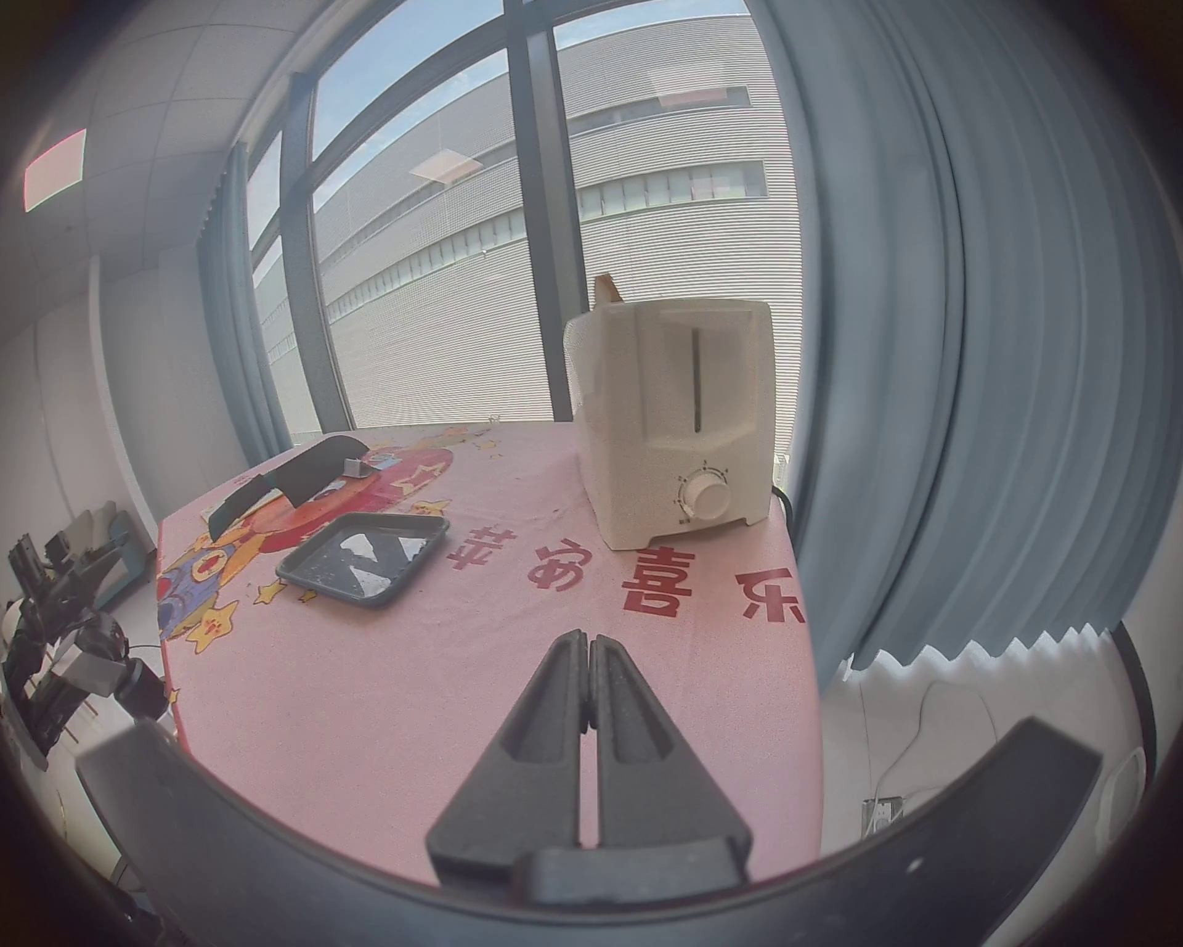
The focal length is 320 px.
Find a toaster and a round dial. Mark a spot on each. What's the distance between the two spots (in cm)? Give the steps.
Toaster: pixel (671, 383), depth ≈ 18.3 cm
Round dial: pixel (704, 498), depth ≈ 19.7 cm
Offset across the image ≈ 7.4 cm
Depth offset = 19.7 - 18.3 = 1.4 cm
Straight-line distance = sqrt(offset across the image^2 + depth offset^2) = sqrt(7.4^2 + 1.4^2) = 7.5 cm
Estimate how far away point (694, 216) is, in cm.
57.7
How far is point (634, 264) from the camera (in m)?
0.678
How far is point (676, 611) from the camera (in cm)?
16.9
